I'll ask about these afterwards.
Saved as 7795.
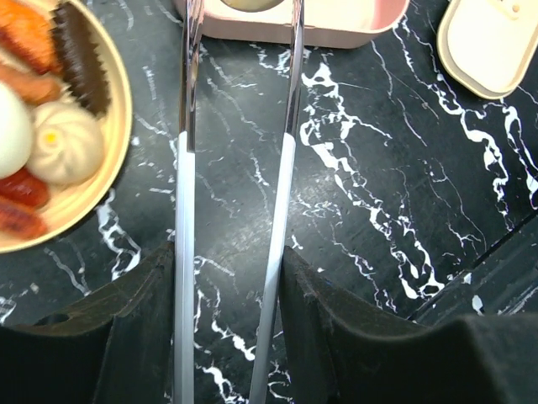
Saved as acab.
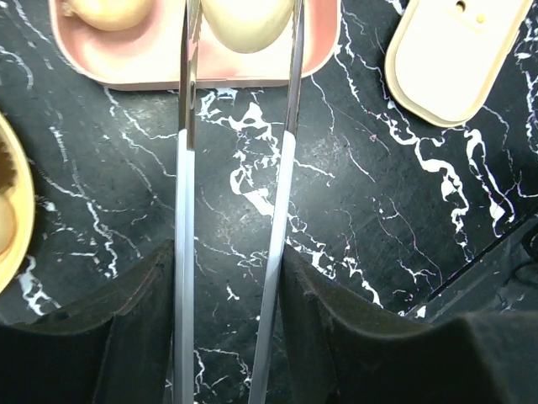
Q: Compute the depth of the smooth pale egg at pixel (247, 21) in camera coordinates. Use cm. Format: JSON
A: {"estimate_cm": 15.7}
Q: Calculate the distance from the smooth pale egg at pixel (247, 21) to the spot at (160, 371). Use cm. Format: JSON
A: {"estimate_cm": 14.1}
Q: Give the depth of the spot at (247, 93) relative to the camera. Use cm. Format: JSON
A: {"estimate_cm": 29.1}
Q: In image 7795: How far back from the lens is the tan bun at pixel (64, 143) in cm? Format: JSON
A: {"estimate_cm": 23.2}
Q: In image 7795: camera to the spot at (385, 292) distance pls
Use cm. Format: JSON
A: {"estimate_cm": 36.0}
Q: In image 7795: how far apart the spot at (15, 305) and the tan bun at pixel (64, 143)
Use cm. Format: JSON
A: {"estimate_cm": 13.6}
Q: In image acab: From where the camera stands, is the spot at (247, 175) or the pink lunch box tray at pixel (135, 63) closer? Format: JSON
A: {"estimate": "pink lunch box tray at pixel (135, 63)"}
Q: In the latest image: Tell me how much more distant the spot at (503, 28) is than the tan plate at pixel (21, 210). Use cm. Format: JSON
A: {"estimate_cm": 9.5}
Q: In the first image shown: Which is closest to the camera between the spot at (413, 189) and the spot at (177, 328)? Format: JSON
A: {"estimate": "spot at (177, 328)"}
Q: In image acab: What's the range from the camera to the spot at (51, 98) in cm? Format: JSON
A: {"estimate_cm": 25.3}
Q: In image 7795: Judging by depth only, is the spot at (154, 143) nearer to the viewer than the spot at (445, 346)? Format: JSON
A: {"estimate": false}
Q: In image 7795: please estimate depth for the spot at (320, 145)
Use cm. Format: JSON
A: {"estimate_cm": 33.3}
